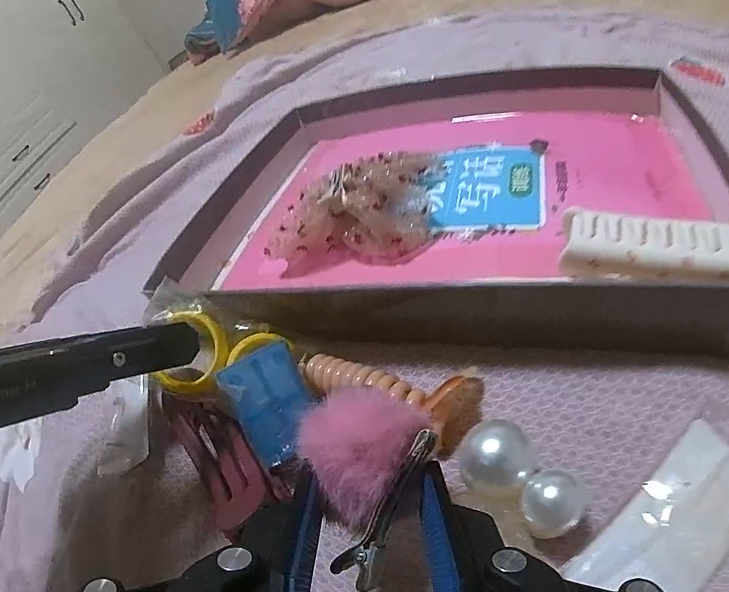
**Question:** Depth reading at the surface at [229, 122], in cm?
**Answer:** 52.3

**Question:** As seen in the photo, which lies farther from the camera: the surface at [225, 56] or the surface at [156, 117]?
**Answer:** surface at [225, 56]

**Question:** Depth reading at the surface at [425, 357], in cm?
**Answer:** 18.5

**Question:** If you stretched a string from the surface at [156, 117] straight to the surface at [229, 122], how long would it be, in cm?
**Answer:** 56.0

